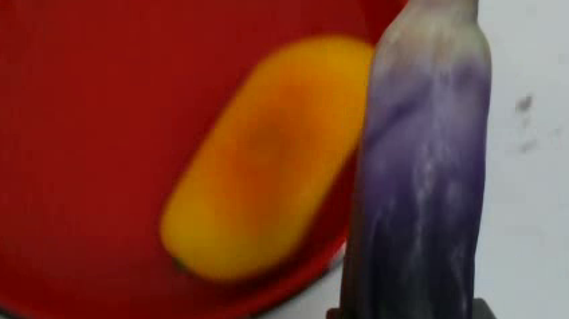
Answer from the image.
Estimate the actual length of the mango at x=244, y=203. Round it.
Approximately 11 cm.
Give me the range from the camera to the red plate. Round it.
Approximately 36 cm.
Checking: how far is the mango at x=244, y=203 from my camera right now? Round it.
Approximately 31 cm.
